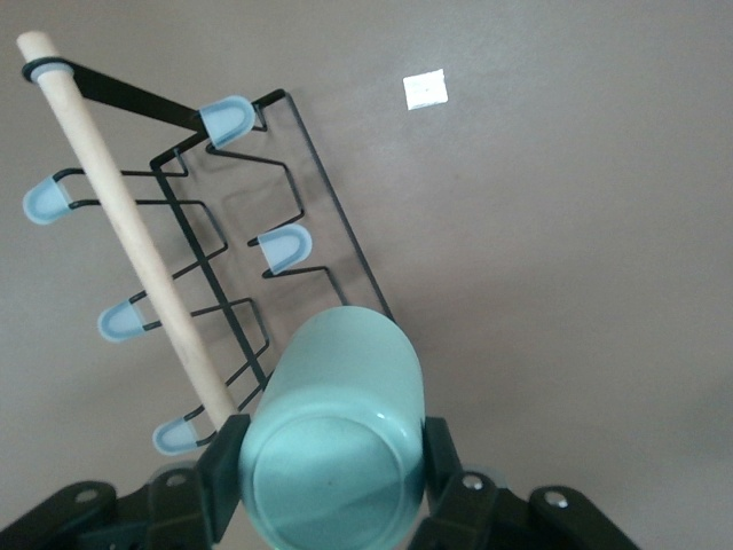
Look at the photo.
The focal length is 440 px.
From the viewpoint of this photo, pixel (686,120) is 12.6 in away.
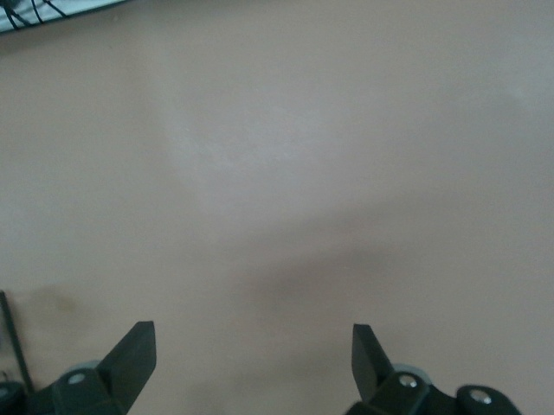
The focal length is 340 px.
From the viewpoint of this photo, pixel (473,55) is 21.1 in away.
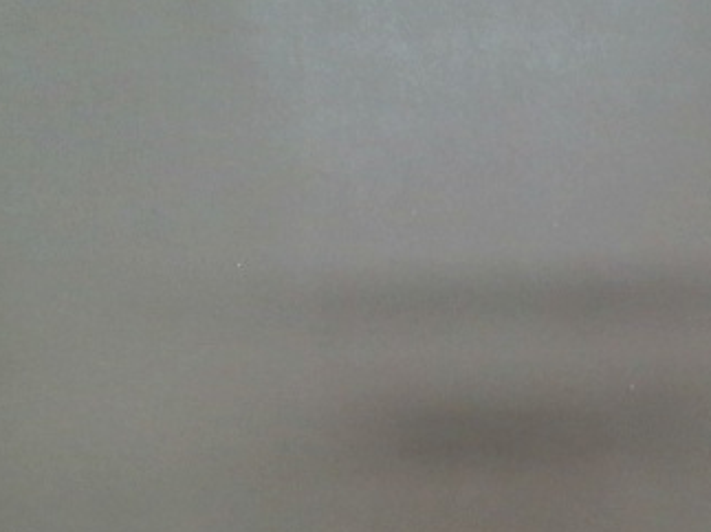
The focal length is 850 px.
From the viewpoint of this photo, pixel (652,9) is 19.8 in away.
